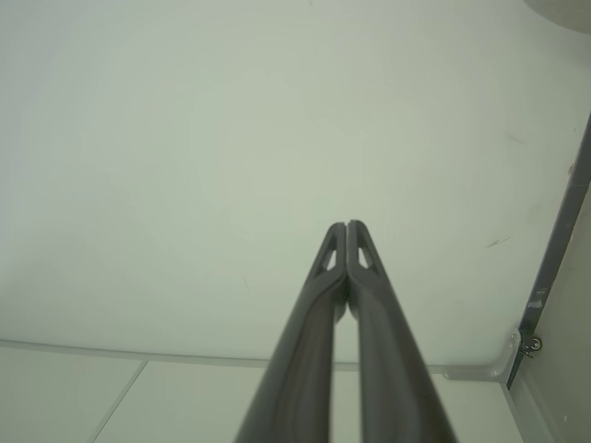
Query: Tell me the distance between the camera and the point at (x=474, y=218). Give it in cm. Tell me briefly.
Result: Approximately 72.9 cm.
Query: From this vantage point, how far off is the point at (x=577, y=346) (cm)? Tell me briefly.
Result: I'd estimate 65.8 cm.
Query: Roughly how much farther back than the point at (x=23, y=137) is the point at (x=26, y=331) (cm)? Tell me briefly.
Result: Just about 36.2 cm.
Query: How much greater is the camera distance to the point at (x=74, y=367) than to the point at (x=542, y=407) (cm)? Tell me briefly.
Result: 29.8 cm behind.
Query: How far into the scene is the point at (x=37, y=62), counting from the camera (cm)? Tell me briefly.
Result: Estimated at 70.4 cm.
